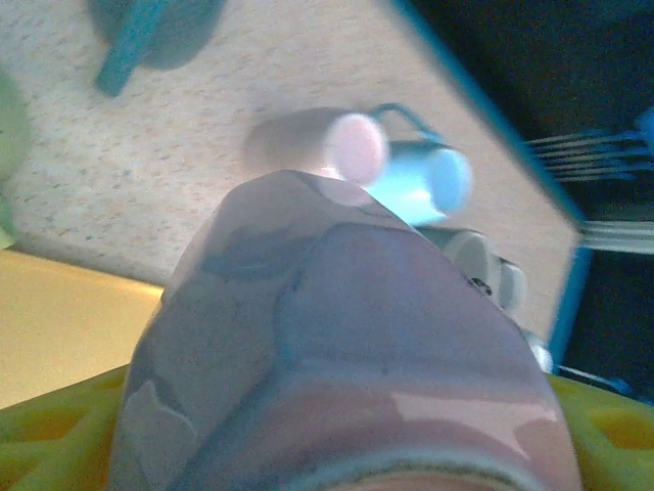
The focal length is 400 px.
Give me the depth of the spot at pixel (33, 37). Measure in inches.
Roughly 9.7 in from the viewpoint.
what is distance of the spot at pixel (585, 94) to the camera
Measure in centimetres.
46.6 cm or so.
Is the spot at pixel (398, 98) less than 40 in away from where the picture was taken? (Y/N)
Y
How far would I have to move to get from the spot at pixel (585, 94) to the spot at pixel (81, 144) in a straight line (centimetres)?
That's roughly 52.4 cm.
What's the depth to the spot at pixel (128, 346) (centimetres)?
Roughly 29.0 cm from the viewpoint.
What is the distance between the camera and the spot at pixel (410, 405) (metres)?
It's roughly 0.052 m from the lens.
